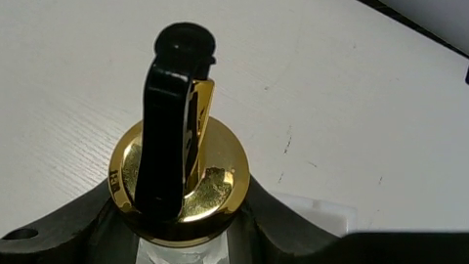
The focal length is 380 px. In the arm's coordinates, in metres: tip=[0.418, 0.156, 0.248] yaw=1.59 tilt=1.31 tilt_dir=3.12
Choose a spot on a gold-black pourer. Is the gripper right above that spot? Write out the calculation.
Gold-black pourer: pixel (178, 173)
Where the gripper would land: (185, 165)
Gap right in the picture ≈ -0.005 m
Gap up in the picture ≈ -0.018 m
Picture right, in the arm's axes = (cos(yaw), sin(yaw)) = (cos(1.59), sin(1.59)) = (-0.019, 1.000)
Picture up, in the arm's axes = (-sin(yaw), cos(yaw)) = (-1.000, -0.019)
Move = gap right × picture right + gap up × picture up = -0.005 × (-0.019, 1.000) + (-0.018) × (-1.000, -0.019) = (0.018, -0.005) m
Target = tip + move = (0.418, 0.156) + (0.018, -0.005) = (0.436, 0.151) m
Length of the move = √(0.018² + (-0.005)²) = 0.019 m
Lined up (within 0.02 m)? 0.019 < 0.02, so yes
